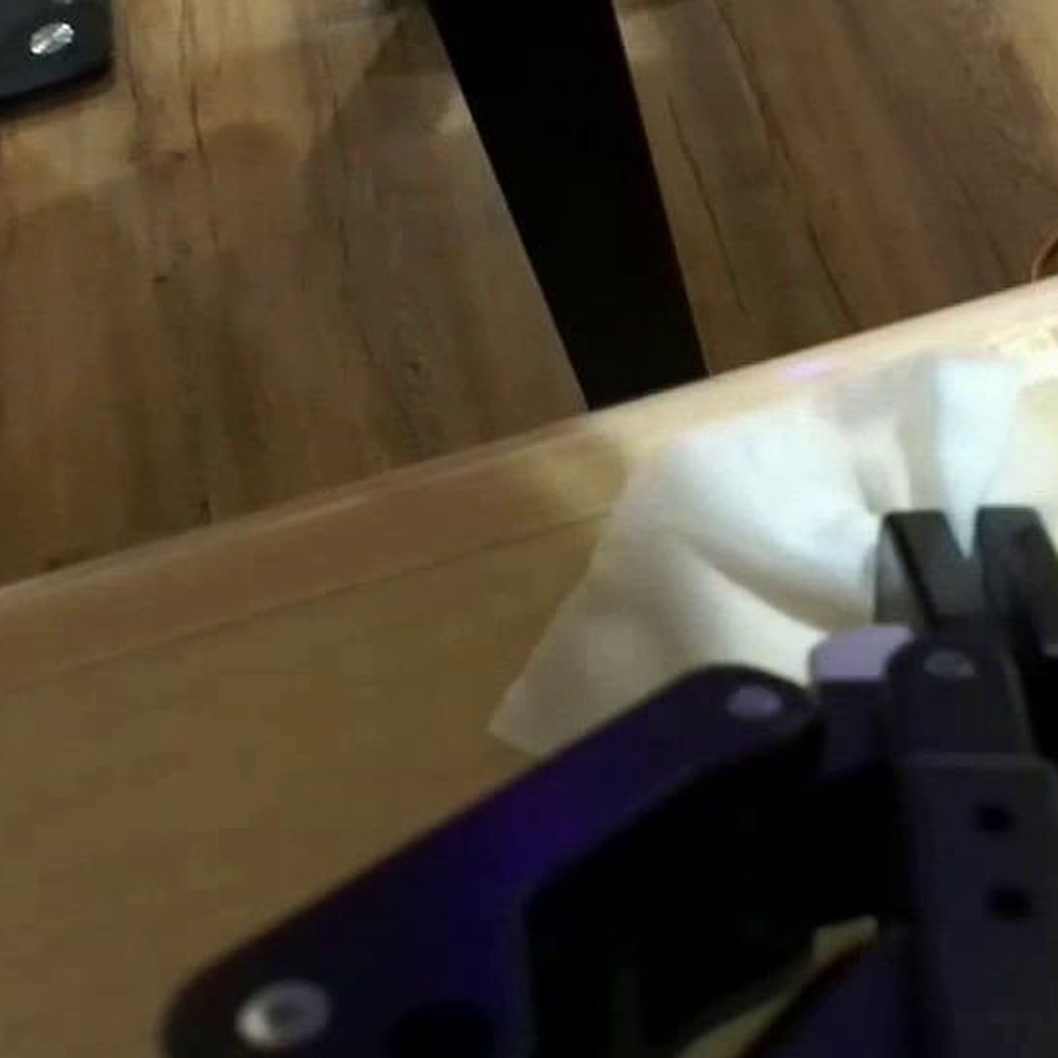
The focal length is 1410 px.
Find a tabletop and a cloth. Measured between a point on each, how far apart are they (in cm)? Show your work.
Tabletop: at (211, 782), depth ≈ 18.1 cm
Cloth: at (729, 535), depth ≈ 17.7 cm
Gap in the image plane ≈ 7.4 cm
Depth gap = 18.1 − 17.7 = 0.4 cm
Distance = √(gap in the image plane² + depth gap²) = √(7.4² + 0.4²) = 7.4 cm
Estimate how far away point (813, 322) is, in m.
1.159
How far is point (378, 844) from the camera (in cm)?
17.3
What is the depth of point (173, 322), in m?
1.251
